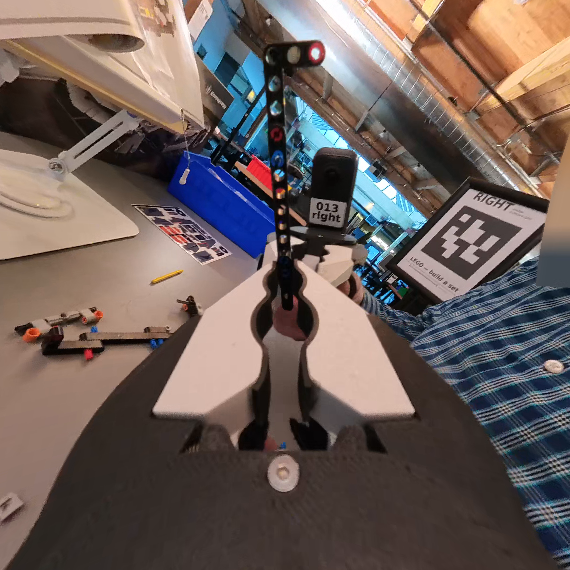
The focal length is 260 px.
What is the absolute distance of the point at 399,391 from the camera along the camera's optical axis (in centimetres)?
6.7

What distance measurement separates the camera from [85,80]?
223 mm

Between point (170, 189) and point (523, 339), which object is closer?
point (523, 339)

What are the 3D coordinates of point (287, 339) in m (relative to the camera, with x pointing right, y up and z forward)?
(0.003, -0.097, 0.464)

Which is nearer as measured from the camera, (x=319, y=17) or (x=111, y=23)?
(x=111, y=23)

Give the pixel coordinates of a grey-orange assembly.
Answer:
[64, 320]

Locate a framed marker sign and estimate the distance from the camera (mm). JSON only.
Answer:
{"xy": [463, 242], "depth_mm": 654}

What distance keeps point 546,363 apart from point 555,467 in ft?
0.267

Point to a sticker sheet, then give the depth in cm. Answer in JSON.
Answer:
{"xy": [182, 232], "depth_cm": 51.5}

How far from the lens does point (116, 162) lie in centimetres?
53.8

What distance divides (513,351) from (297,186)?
371.0 centimetres

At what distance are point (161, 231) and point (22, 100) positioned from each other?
235mm

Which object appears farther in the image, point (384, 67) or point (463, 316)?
point (384, 67)

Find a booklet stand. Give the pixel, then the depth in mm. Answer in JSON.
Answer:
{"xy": [40, 195], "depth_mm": 301}

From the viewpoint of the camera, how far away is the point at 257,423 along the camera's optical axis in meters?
0.256

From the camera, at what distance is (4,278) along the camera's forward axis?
0.702 feet

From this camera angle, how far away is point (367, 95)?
3.848m

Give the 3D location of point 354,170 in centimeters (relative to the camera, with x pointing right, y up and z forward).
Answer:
(6.8, 11.1, 25.8)

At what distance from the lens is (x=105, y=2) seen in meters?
0.169

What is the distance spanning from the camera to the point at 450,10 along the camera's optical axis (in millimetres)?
3026

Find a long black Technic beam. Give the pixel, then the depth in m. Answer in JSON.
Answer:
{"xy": [278, 168], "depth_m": 0.113}

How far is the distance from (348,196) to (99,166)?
0.477 m
